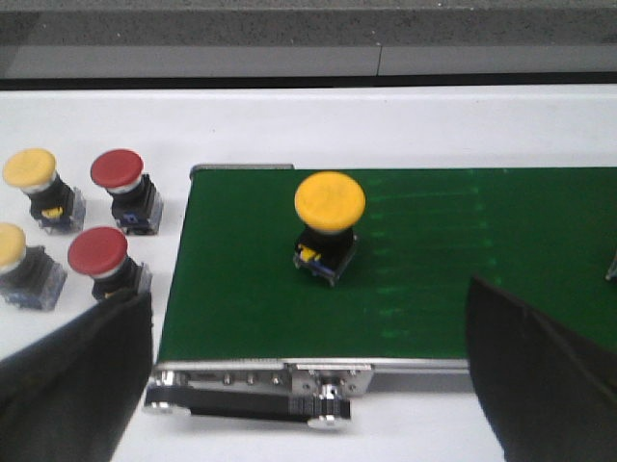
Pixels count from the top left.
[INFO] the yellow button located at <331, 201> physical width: 4 cm
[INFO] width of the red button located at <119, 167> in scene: 4 cm
